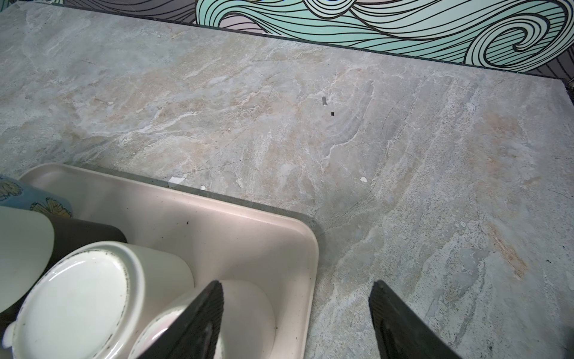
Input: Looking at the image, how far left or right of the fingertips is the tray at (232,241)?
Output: left: 0.069 m
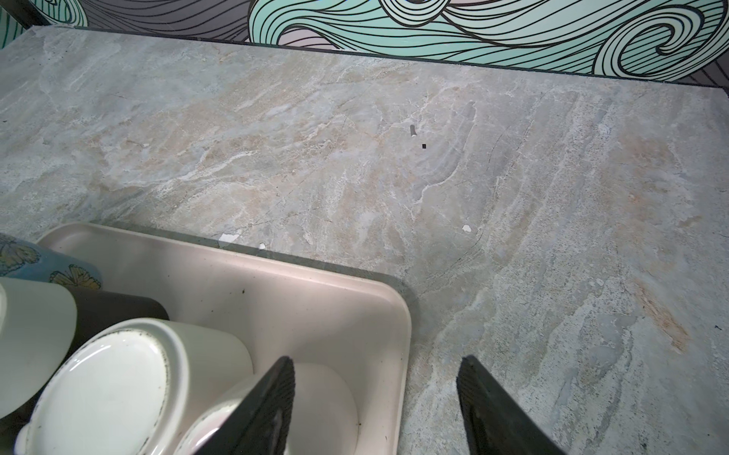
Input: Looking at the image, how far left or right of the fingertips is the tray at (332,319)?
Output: left: 0.034 m
